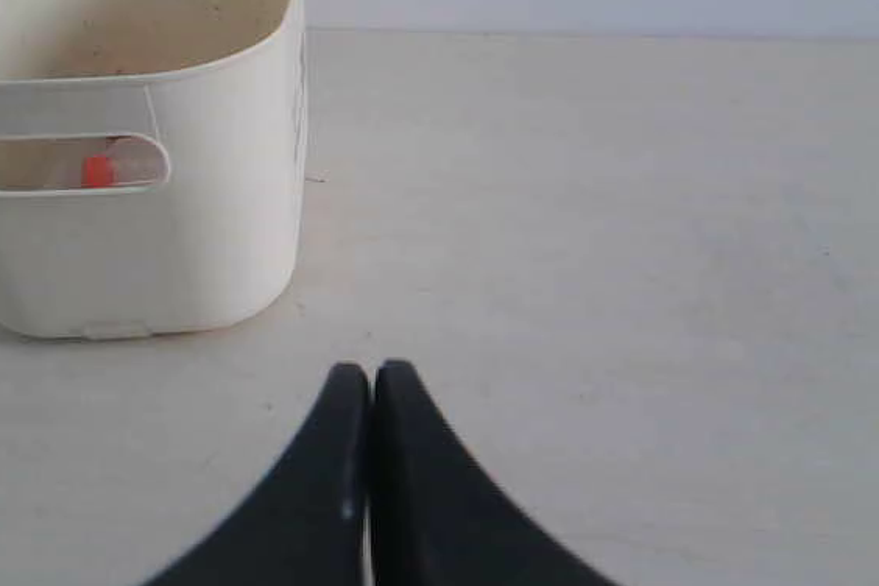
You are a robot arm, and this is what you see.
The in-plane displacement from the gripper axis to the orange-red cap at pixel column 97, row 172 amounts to 16.8 cm to the left and 7.0 cm down.
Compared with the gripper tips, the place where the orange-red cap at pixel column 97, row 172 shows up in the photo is higher.
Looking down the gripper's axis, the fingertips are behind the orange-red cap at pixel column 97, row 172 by 35.3 cm.
